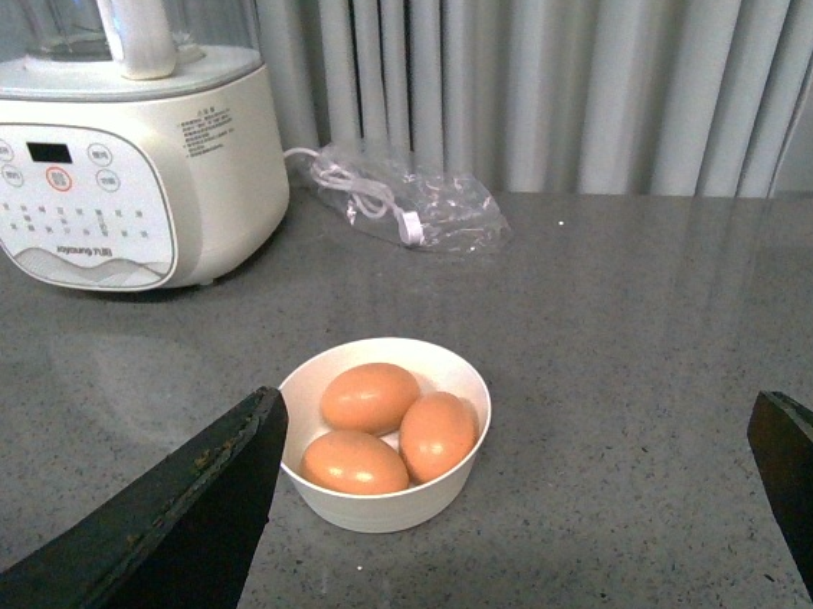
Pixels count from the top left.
State the lateral offset of the bowl at <382, 508> with respect to the gripper tips. [inches] Roughly is fine. Digits only. Positive means right.
-2
what's the forward distance to the bowl at <382, 508> from the fingertips along the tool axis
[inches] Roughly is fine. Digits only.
4
Where is the bowl at <382, 508> vertically relative to where my hand is pointing, in the wrist camera image, in inches? Roughly is fine. Digits only. Use signs: + is up.
-6
